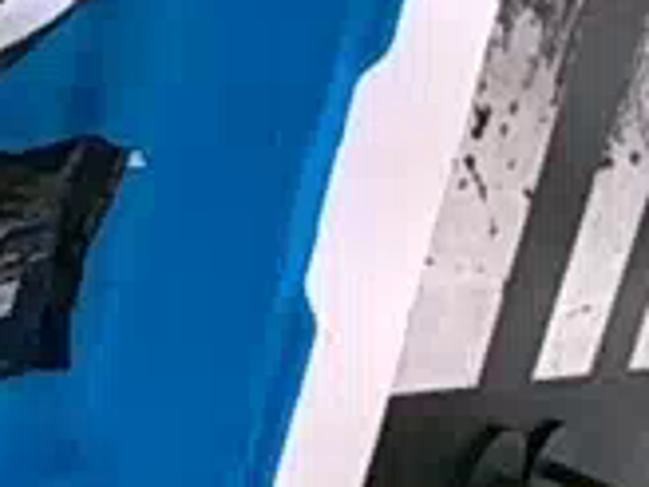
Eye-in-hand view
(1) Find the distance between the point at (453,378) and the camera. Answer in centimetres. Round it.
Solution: It's 216 cm away.
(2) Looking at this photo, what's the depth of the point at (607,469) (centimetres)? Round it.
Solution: I'd estimate 325 cm.
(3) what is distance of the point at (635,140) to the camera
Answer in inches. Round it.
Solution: The depth is 101 in.
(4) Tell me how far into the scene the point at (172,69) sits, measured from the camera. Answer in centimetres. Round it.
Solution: That's 29 cm.
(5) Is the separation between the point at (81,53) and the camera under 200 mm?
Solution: no
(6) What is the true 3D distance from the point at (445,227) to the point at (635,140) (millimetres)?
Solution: About 930 mm.
